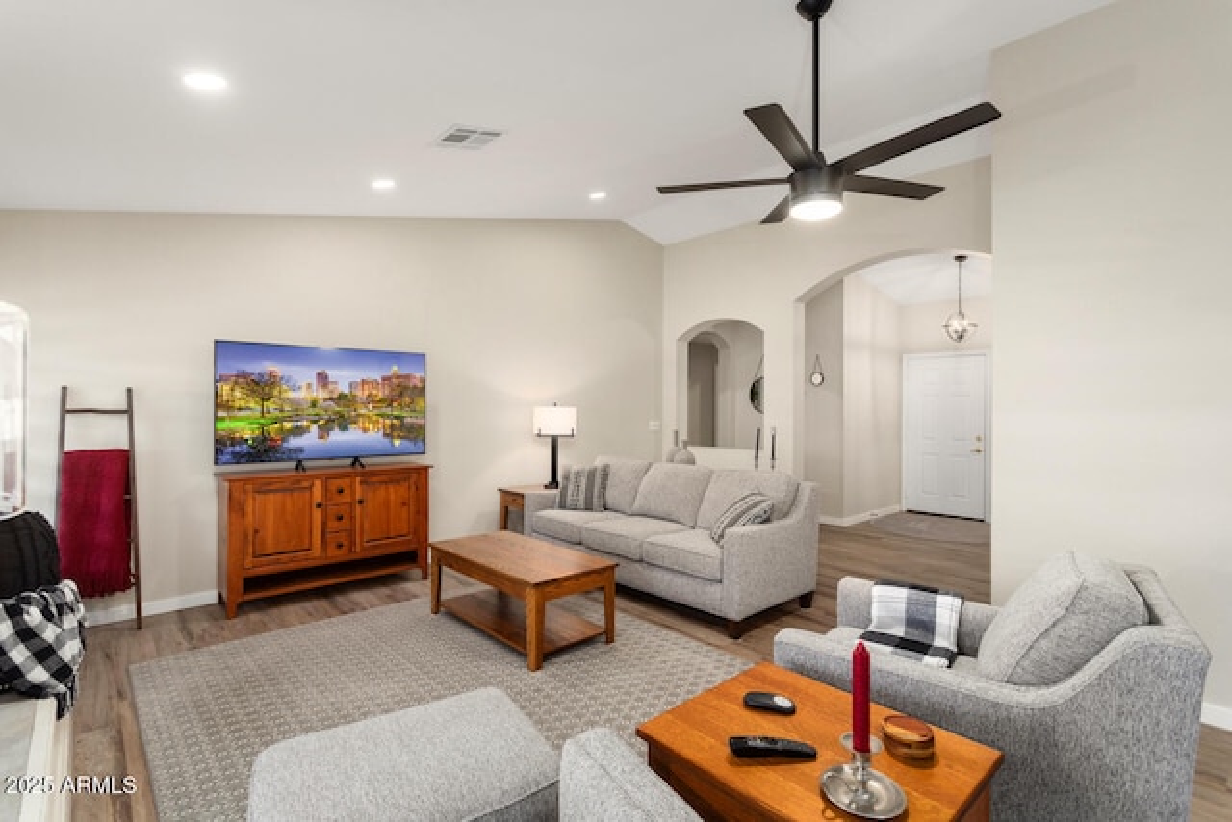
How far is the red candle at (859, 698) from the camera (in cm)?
124.5
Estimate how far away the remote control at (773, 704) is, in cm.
164.6
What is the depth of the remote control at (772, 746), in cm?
142.0
